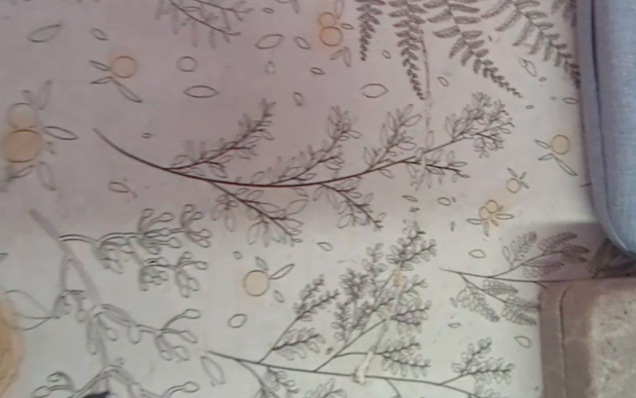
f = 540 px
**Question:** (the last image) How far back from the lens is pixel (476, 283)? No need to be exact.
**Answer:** 21 centimetres.

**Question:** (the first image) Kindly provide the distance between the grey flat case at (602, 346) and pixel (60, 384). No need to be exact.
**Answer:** 18 centimetres.

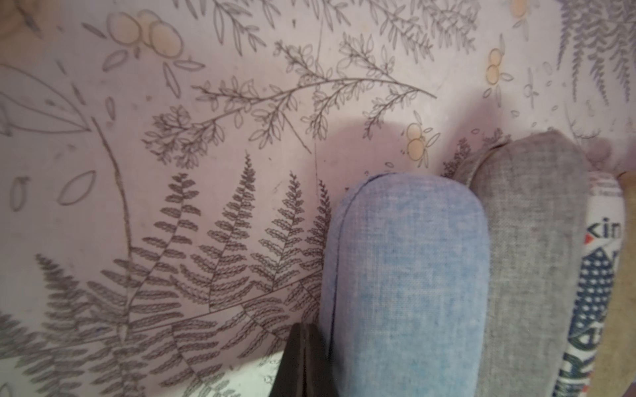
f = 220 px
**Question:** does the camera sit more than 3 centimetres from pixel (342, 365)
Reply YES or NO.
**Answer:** YES.

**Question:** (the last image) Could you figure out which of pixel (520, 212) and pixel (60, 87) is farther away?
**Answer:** Pixel (520, 212).

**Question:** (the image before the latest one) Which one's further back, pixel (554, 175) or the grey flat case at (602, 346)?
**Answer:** Pixel (554, 175).

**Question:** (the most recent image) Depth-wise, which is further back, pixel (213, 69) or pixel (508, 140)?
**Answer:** Pixel (508, 140).

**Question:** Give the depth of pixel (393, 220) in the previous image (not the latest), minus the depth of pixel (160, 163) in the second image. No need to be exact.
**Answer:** 14 centimetres.

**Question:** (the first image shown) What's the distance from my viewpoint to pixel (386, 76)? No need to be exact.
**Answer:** 21 centimetres.

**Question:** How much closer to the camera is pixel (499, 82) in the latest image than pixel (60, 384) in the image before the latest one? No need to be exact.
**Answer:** 9 centimetres.

